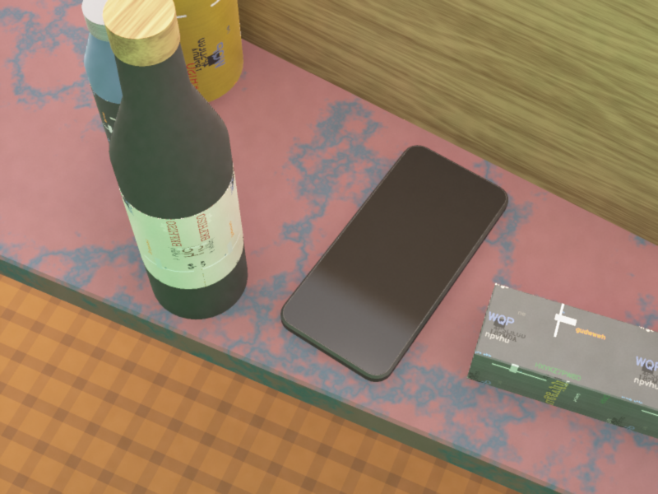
* **foreground pick, the bottle at x=173, y=166 vs the phone at x=394, y=263:** bottle
* **depth at the spot at pixel x=189, y=355 (centimeters):** 131.6
* **estimated depth of the spot at pixel x=409, y=95 (centimeters):** 64.6
* **camera range to the spot at pixel x=490, y=470 (centimeters):** 55.9
* **distance from camera to the spot at pixel x=314, y=58 (centimeters):** 67.4
* **camera range to the spot at pixel x=439, y=202 (centimeters):** 62.5
* **depth at the spot at pixel x=369, y=168 (centimeters):** 64.9
